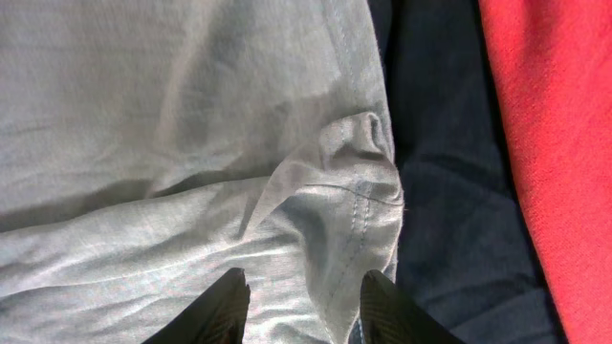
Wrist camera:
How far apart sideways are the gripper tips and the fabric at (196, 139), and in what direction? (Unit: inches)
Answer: Best guess: 2.2 in left.
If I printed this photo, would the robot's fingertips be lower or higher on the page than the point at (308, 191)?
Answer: In the photo, the robot's fingertips appear lower than the point at (308, 191).
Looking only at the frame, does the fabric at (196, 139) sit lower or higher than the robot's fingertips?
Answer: The fabric at (196, 139) is higher in the frame.
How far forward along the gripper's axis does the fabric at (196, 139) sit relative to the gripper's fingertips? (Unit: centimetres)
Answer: 7.9 cm along the approach axis.
